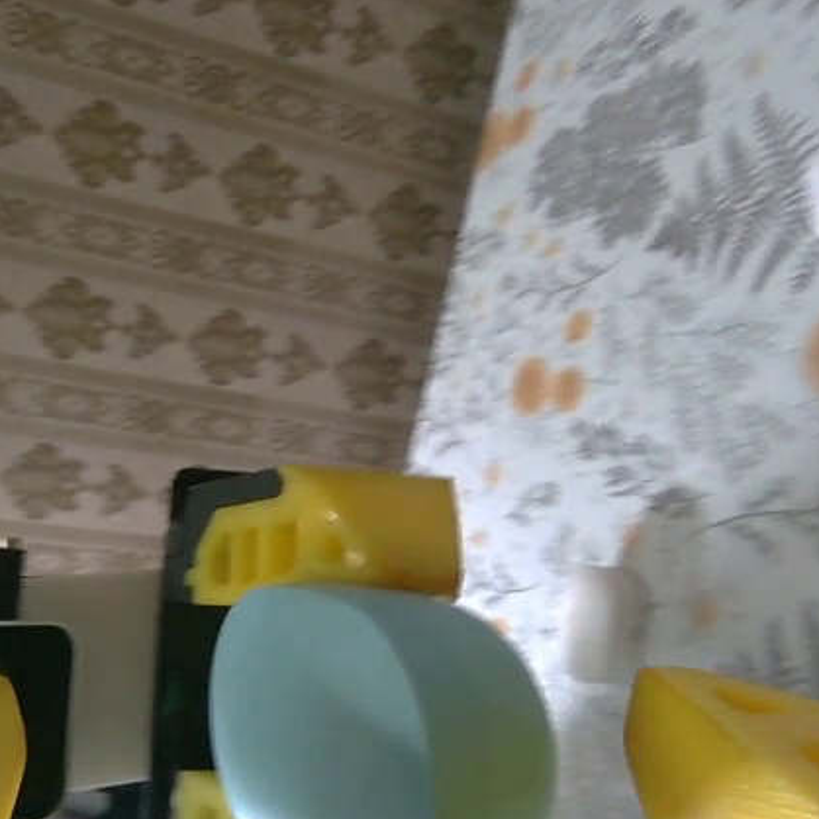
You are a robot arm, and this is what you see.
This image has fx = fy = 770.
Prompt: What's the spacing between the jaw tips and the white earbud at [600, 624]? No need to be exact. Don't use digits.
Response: Three hundred thirty-seven millimetres

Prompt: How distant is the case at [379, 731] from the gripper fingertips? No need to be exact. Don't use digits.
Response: Seven millimetres

